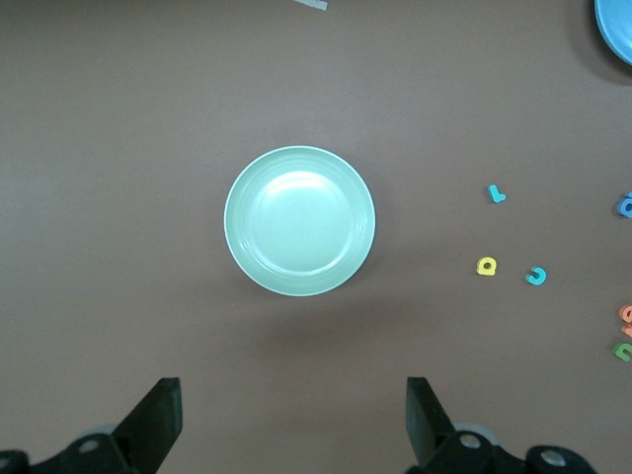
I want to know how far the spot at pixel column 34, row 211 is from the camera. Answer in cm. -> The range from the camera to the spot at pixel column 34, row 211 is 52.1 cm.
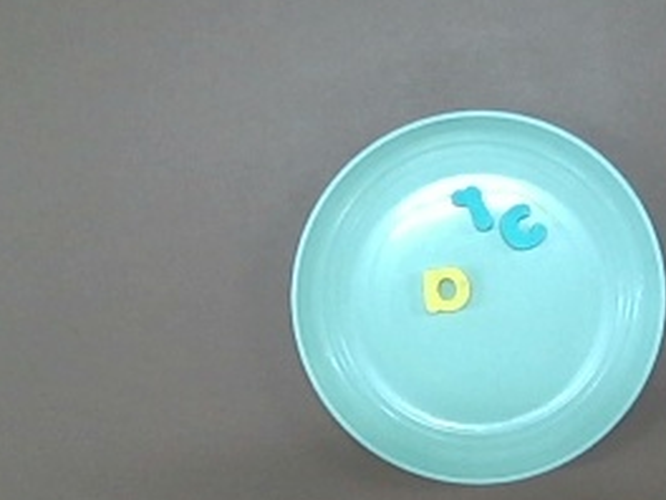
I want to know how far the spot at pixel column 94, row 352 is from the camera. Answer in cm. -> The range from the camera to the spot at pixel column 94, row 352 is 56.4 cm.
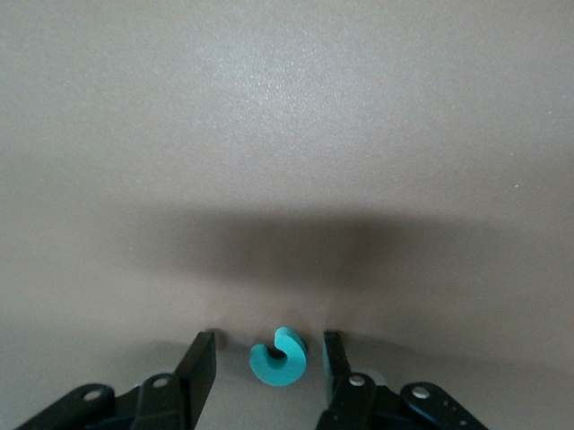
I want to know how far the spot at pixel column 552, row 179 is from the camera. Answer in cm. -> The range from the camera to the spot at pixel column 552, row 179 is 14.1 cm.
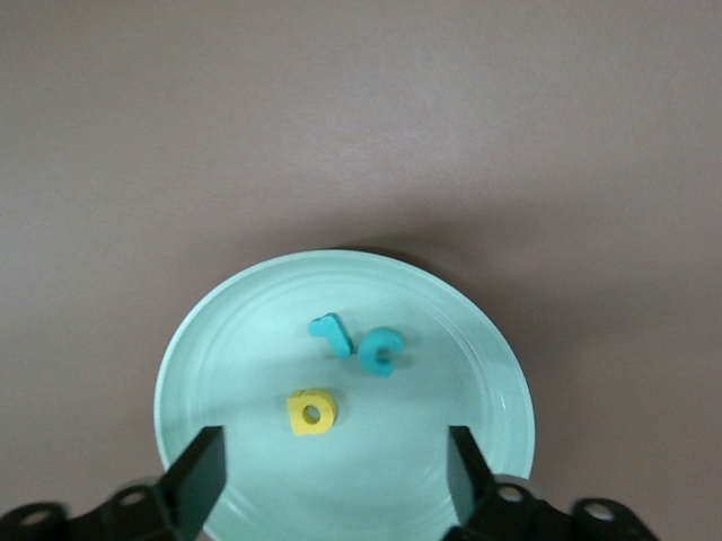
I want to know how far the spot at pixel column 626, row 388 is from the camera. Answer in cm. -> The range from the camera to the spot at pixel column 626, row 388 is 23.0 cm.
